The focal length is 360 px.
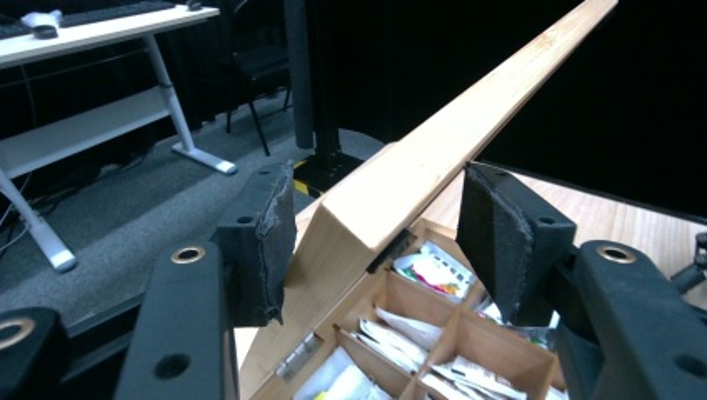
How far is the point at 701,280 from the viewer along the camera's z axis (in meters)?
0.332

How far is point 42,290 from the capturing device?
1.273m

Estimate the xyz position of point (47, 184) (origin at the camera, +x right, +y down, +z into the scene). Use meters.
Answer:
(-1.474, -0.078, 1.728)

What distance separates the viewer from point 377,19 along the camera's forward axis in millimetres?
1199

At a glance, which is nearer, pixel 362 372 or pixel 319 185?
pixel 362 372

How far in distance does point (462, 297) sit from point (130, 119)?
1.917 metres

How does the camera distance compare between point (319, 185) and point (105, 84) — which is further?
point (105, 84)

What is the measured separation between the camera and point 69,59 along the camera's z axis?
62.15 inches

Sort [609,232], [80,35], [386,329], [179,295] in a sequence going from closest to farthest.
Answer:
[179,295] < [386,329] < [609,232] < [80,35]

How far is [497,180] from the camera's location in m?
0.095

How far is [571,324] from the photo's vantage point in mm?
72

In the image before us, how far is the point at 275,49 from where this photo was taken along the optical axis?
2.032 m

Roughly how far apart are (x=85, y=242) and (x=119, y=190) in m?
0.369

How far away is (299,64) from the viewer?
4.624ft

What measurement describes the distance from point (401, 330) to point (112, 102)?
189.8cm

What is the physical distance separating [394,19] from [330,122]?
541 mm

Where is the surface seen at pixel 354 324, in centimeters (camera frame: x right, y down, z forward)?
(0.1, 10.1, 29.5)

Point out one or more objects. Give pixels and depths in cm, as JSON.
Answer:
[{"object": "white desk", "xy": [84, 32], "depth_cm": 125.6}]
